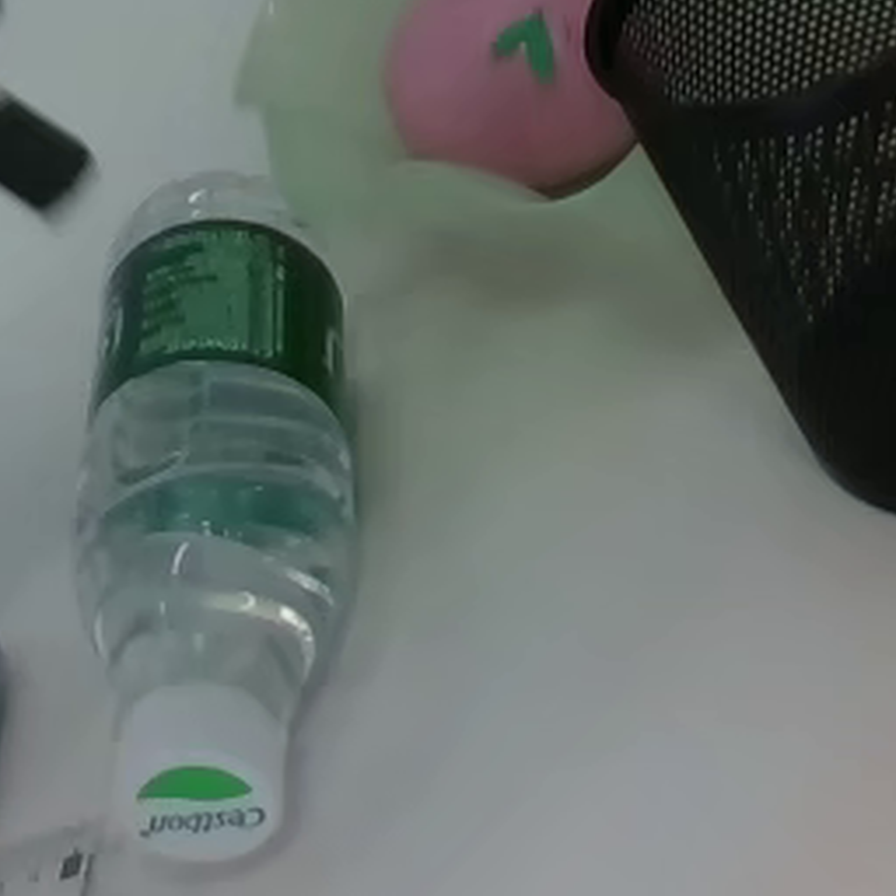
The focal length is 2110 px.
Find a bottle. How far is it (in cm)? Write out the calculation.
Pixel: (215, 470)
Endpoints: (78, 518), (351, 518)
Size in pixels = 351 - 78 = 273 px
Real size ~ 5.8 cm
Depth = focal length * real size / size in pixels = 2110 * 5.8 / 273 = 44.8 cm
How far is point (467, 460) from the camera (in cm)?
47.6
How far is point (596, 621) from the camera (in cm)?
41.8
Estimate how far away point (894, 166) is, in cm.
34.3
